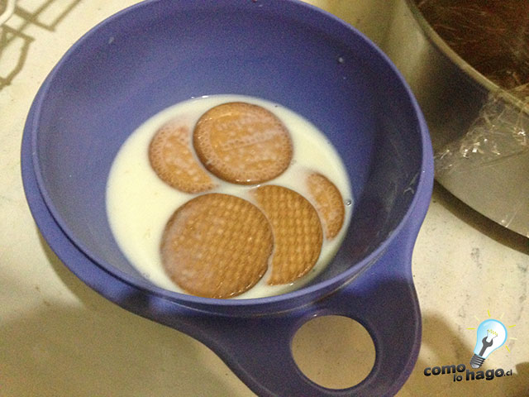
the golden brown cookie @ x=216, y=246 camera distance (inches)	15.5
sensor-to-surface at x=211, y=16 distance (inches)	15.9
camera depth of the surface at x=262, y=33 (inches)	16.2
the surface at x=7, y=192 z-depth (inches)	16.9
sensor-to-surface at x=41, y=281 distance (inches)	15.7
